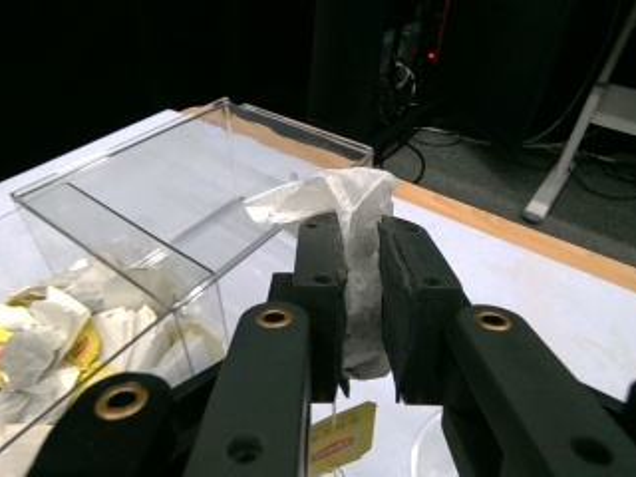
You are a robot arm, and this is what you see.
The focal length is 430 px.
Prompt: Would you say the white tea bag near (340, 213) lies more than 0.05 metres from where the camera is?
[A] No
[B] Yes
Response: [B]

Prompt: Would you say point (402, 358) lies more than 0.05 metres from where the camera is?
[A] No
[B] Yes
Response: [B]

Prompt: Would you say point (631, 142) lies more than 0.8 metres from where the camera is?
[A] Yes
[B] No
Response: [A]

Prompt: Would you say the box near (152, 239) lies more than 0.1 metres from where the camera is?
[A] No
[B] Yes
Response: [B]

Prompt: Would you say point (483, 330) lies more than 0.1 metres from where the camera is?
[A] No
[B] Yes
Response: [A]

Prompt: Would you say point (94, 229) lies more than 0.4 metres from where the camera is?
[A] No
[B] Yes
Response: [A]

